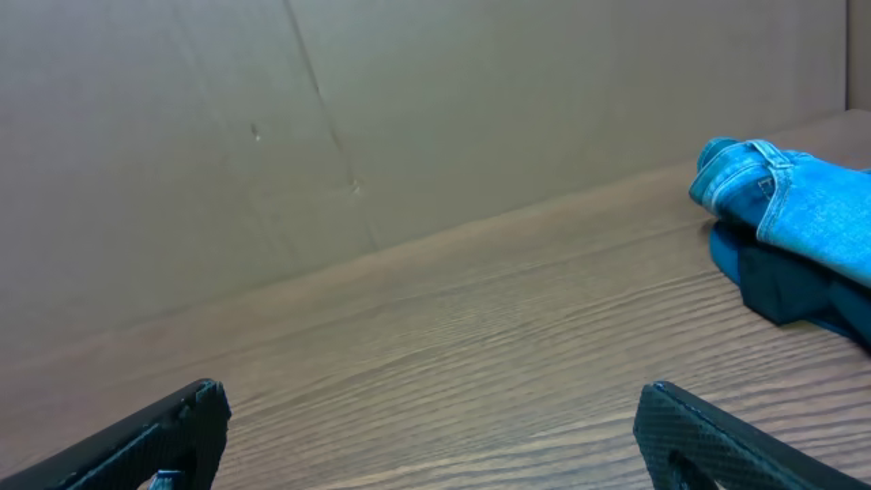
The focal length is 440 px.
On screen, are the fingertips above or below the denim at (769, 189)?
below
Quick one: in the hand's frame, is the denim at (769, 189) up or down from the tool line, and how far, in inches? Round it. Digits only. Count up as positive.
-1
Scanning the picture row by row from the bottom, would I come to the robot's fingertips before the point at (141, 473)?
no
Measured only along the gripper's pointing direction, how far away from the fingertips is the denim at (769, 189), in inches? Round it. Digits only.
10
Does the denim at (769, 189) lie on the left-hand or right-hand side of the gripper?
right
